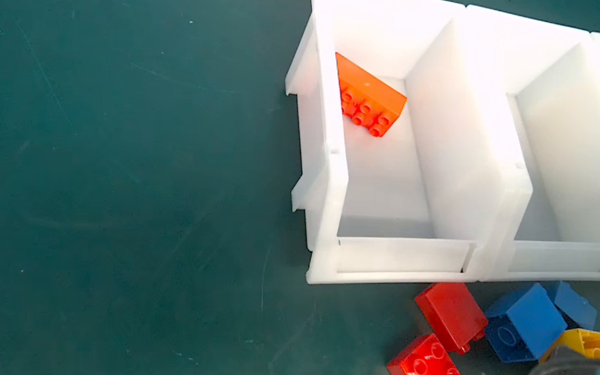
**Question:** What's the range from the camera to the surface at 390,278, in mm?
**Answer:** 255

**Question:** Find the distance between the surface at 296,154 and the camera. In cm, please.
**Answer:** 30.4

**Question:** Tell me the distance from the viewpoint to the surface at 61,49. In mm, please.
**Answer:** 281

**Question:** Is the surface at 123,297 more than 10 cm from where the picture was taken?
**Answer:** Yes

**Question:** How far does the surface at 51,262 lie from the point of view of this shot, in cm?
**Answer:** 23.8

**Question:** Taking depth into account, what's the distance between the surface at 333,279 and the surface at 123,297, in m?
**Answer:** 0.119

